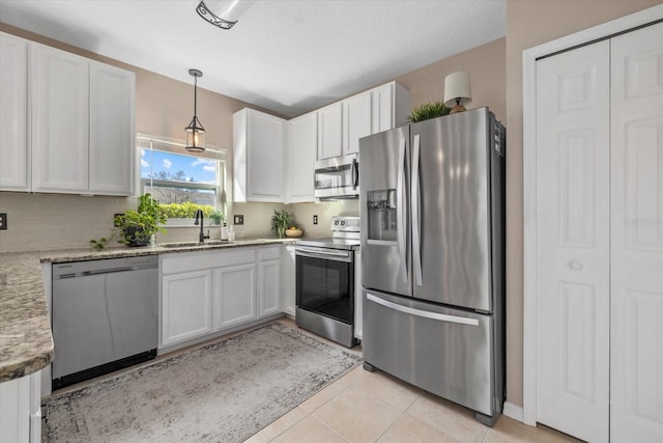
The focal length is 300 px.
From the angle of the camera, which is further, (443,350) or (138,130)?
(138,130)

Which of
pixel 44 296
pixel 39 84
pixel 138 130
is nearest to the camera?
pixel 44 296

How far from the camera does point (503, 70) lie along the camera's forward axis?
8.25 feet

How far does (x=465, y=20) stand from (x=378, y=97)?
3.01 ft

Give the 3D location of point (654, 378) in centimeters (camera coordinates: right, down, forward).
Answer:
(153, 74, 142)

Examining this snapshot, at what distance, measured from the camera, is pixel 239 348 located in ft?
8.87

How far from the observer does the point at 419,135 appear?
6.49 ft

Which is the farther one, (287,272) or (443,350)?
(287,272)

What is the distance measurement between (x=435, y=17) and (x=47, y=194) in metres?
3.38

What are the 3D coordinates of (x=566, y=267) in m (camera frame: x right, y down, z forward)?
(1.29, 0.25, 1.64)

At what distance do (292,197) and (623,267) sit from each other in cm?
307

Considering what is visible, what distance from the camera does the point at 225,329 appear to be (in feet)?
9.70

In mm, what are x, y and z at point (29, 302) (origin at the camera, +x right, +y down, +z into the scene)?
(-903, 242, 895)

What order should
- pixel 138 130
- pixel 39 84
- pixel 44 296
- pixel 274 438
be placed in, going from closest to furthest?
pixel 44 296
pixel 274 438
pixel 39 84
pixel 138 130

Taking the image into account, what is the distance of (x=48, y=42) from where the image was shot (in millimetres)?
2449

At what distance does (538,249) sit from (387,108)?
5.93ft

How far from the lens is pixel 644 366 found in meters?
1.44

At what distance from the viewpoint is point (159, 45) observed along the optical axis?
2.56 m

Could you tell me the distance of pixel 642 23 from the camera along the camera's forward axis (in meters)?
1.42

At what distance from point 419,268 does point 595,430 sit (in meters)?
1.19

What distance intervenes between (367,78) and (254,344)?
2.92 metres

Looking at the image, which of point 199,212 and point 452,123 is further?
point 199,212

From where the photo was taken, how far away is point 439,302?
189 centimetres
